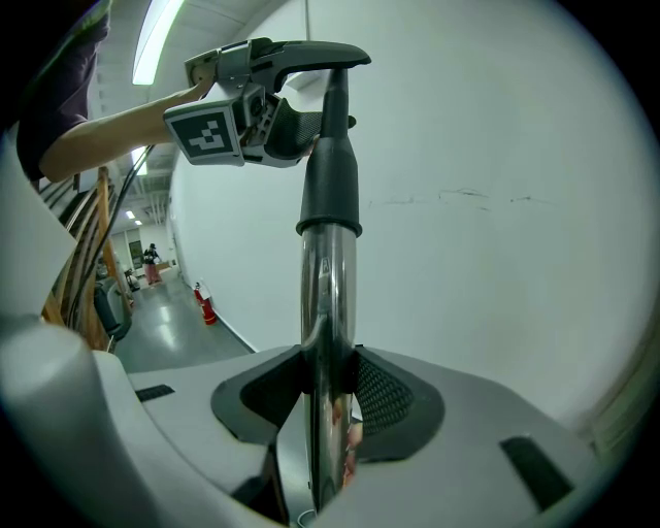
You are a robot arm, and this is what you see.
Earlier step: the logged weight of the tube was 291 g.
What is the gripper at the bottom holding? It is holding a shiny metal tube with a black end.
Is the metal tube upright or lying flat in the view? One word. Upright
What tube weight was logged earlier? The logged tube weight was 291 g.
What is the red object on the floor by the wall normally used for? It is a fire extinguisher, used for putting out small fires.
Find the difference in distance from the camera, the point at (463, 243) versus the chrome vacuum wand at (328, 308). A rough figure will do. Approximately 136 mm.
